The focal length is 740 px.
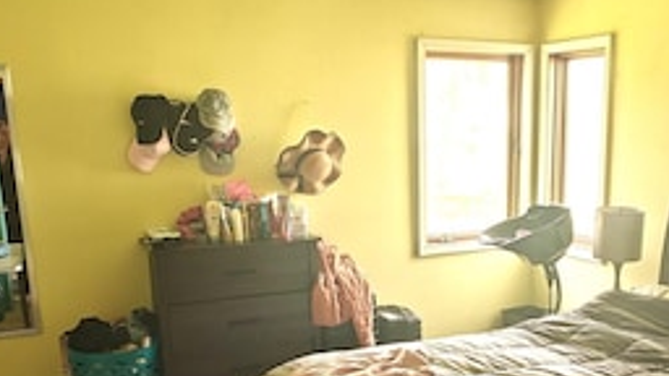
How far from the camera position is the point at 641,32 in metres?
3.78

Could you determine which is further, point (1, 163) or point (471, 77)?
point (471, 77)

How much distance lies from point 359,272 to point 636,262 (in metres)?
1.47

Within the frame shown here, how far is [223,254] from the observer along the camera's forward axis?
11.9ft

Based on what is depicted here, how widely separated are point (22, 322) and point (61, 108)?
103 cm

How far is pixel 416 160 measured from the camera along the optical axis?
14.5ft

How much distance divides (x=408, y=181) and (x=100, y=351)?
1.91 m

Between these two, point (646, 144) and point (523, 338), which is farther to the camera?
point (646, 144)

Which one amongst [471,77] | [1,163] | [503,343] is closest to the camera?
[503,343]

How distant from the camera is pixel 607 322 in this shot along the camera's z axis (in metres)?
3.00

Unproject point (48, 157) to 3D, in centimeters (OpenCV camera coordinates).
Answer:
(-129, -11, 379)

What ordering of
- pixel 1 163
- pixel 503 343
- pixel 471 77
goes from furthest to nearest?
pixel 471 77 > pixel 1 163 > pixel 503 343

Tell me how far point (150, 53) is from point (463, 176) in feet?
6.27

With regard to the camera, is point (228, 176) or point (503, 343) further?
point (228, 176)

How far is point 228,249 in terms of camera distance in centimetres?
364

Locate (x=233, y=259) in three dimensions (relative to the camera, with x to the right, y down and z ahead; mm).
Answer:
(-454, 355, 3650)

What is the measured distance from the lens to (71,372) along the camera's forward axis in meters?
3.63

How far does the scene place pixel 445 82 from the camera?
4.55 m

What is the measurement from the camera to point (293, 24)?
4.15 metres

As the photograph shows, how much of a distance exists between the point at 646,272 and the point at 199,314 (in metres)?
2.29

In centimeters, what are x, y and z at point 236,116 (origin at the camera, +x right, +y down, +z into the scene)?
(-47, -35, 407)

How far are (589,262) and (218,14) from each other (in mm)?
2425

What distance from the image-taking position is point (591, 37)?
4141mm
